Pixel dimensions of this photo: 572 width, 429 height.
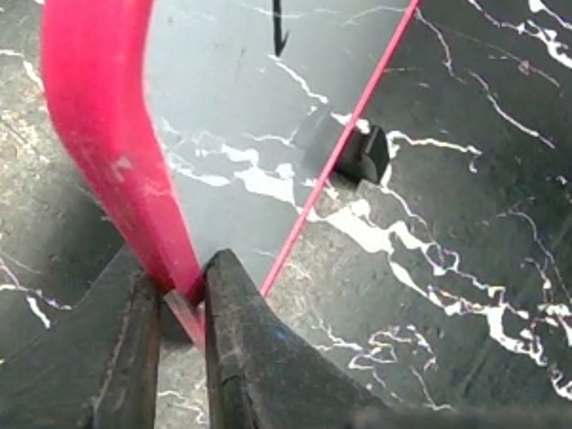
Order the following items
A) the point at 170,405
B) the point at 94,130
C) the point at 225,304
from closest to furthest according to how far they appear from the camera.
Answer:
the point at 94,130
the point at 225,304
the point at 170,405

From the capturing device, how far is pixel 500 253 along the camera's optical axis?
14.69 inches

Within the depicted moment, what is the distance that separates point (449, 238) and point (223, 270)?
24.9 cm

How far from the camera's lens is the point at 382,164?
355 millimetres

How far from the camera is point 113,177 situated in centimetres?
8.3

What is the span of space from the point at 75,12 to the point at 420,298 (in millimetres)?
307

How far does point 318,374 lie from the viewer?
90 millimetres

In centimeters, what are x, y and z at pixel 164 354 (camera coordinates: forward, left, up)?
(31.4, 4.7, -5.3)

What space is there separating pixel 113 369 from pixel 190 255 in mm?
35

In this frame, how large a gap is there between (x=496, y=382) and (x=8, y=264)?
0.689 feet

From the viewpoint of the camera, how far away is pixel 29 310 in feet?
0.977

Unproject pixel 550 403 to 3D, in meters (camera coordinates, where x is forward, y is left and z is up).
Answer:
(0.375, -0.113, -0.081)

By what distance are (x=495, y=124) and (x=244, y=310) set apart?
290mm

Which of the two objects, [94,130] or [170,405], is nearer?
[94,130]

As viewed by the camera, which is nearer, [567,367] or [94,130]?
[94,130]

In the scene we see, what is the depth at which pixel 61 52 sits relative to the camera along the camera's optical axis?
0.066 meters

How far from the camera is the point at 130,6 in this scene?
0.209 feet

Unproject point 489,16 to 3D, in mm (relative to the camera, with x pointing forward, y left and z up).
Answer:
(383, -92, 91)

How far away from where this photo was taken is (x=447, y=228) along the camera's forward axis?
365mm

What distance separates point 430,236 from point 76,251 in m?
0.150

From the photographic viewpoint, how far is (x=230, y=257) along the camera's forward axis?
137mm

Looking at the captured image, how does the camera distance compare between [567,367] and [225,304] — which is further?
[567,367]

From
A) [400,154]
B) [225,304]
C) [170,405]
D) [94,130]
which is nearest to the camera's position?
[94,130]
